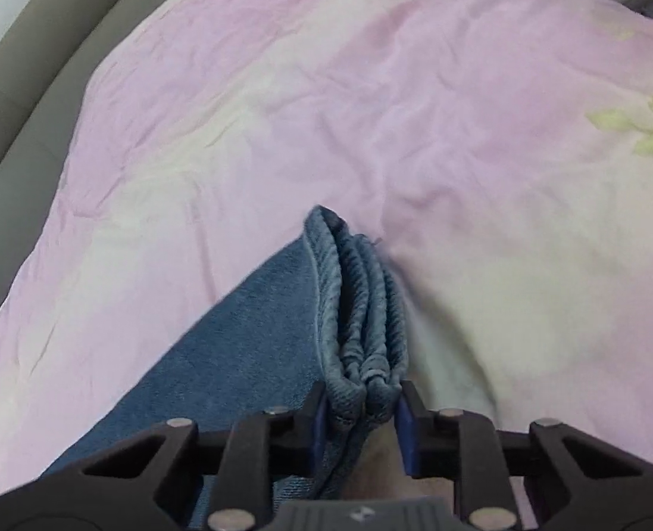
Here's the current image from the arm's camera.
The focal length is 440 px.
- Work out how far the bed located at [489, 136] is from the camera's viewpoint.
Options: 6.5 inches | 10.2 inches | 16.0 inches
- 10.2 inches
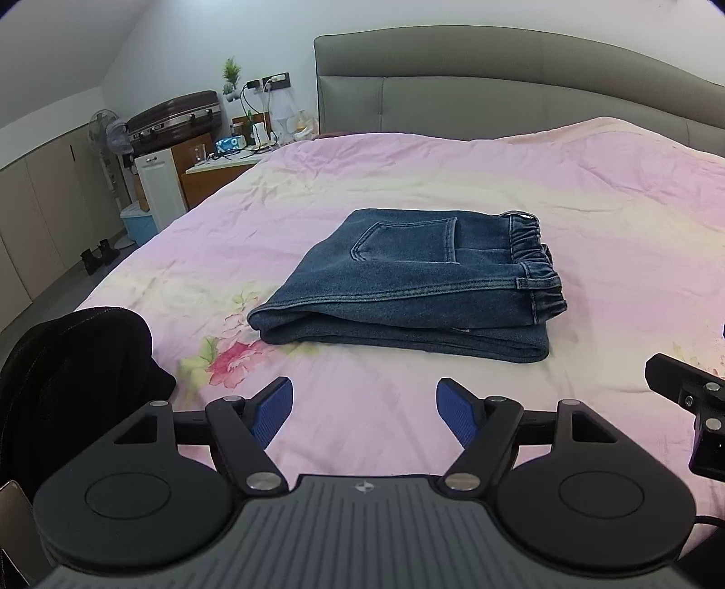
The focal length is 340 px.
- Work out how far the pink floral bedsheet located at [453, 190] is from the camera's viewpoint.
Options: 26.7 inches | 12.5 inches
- 26.7 inches
